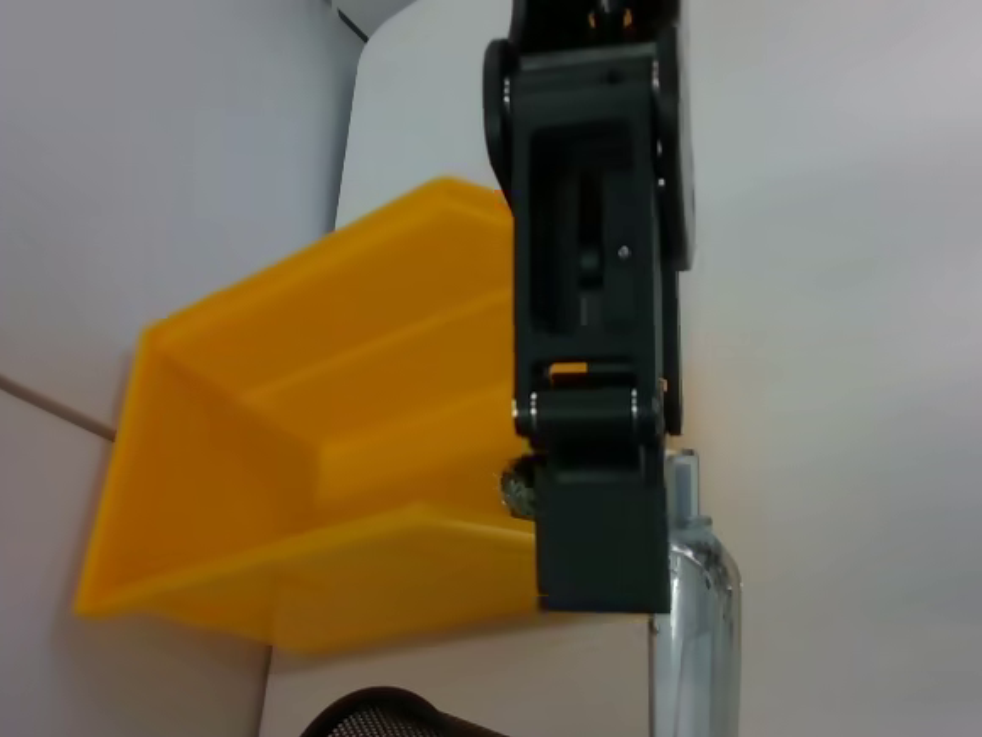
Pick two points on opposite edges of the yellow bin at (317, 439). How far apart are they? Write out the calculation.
Real size ≈ 17.9 cm
Edges: (283, 261), (310, 651)
Apparent size = √((310 - 283)² + (651 - 261)²) = 391 px
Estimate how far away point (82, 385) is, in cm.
46.8
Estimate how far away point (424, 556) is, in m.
0.344
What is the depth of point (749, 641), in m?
0.358
